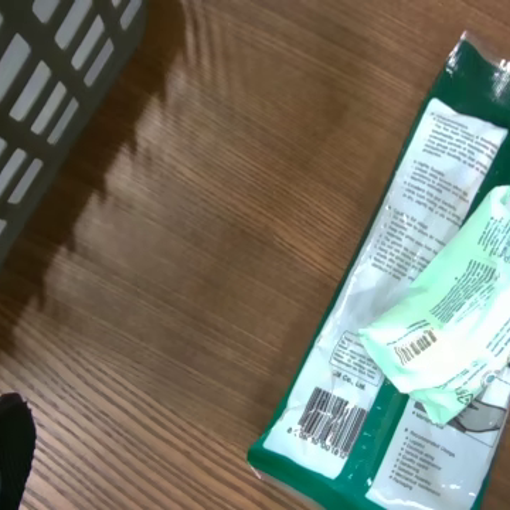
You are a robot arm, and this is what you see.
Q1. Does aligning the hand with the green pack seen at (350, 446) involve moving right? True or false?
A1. true

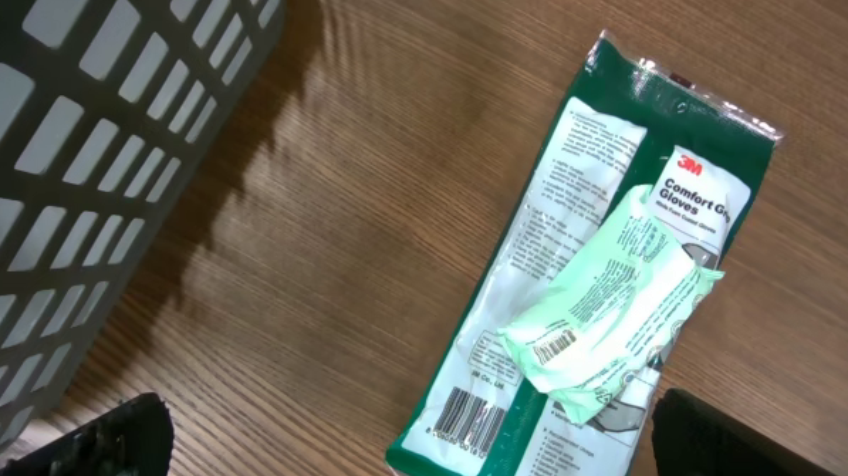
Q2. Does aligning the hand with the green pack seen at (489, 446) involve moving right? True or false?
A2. true

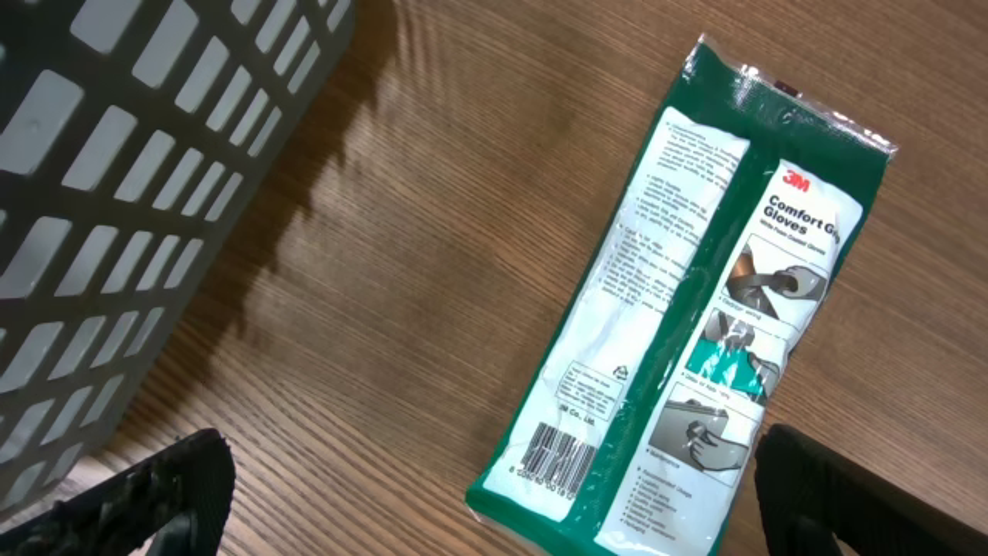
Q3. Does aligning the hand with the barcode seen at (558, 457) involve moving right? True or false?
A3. true

